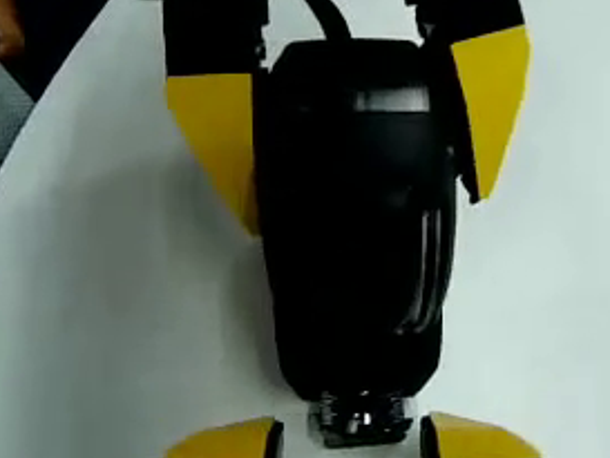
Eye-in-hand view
How far into the scene is point (425, 394), counting from the camera in inches? Number only. 5.5
Tell me the distance from the viewpoint to point (481, 271). Give it in inches. Number only. 6.4
Depth difference? point (72, 90) vs. point (7, 161). Give it in inches. Number only. 1.3
Along the viewing direction, how far away is point (81, 316) in inches? Number only. 6.4
How far is point (584, 108) from where the picture was taken in inches? Number only. 8.5
What's the length of the vector from point (81, 316) to point (139, 139) in inches? Number only. 3.7
distance camera point (139, 139)
Give it in inches. Number only. 8.6
